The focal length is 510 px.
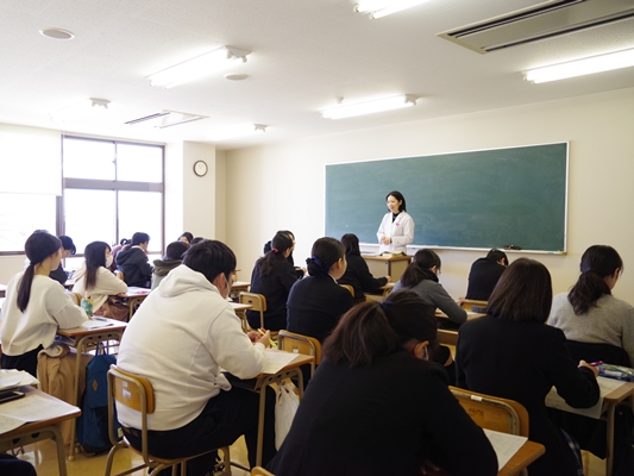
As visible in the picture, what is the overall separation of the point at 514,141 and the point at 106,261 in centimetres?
494

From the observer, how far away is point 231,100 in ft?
19.6

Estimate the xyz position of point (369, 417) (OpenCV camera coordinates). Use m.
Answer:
(0.13, 0.45, 1.28)

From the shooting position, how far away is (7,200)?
310 inches

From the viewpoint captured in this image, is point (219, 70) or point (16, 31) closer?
point (16, 31)

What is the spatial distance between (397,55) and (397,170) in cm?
316

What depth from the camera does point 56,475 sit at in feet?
9.15

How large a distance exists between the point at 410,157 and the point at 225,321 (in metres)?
5.77

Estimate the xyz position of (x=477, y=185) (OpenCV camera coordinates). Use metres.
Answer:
(2.08, -0.69, 6.67)

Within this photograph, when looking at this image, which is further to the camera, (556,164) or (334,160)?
(334,160)

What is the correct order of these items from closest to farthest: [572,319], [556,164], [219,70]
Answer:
1. [572,319]
2. [219,70]
3. [556,164]

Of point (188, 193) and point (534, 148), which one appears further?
point (188, 193)

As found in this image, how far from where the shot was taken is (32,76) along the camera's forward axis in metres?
5.00

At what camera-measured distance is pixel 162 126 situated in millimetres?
7586

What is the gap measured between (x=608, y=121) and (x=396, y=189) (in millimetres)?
2769

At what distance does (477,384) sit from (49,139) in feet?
26.4

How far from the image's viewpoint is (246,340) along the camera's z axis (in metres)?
2.09

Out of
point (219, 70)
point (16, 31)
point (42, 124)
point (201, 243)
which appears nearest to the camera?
point (201, 243)

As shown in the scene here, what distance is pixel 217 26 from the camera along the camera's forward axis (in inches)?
147

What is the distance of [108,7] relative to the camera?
339cm

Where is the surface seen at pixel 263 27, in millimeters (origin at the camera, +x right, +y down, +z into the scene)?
(-398, -1556, 3755)

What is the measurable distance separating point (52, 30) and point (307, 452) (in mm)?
3783

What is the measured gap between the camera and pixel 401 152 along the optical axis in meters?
7.48
